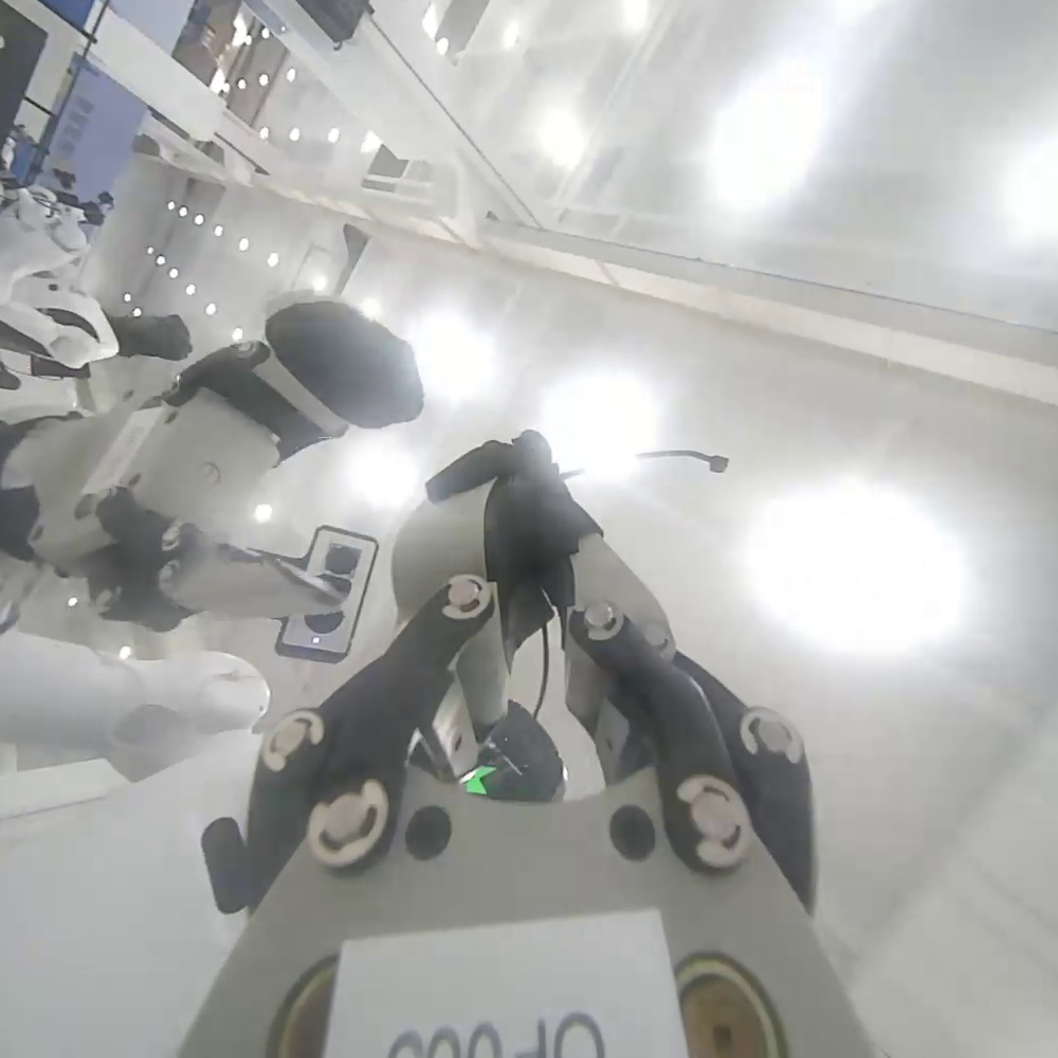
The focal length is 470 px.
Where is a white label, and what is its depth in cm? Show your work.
Pixel: (589, 986)
Endpoints: (335, 983), (674, 983)
Size in pixels = 674 - 335 = 339 px
Actual size ~ 3.7 cm
Depth = focal length * actual size / size in pixels = 470 * 3.7 / 339 = 5.1 cm
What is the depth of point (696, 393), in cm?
245.1
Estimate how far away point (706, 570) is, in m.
2.156
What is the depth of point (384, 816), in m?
0.065
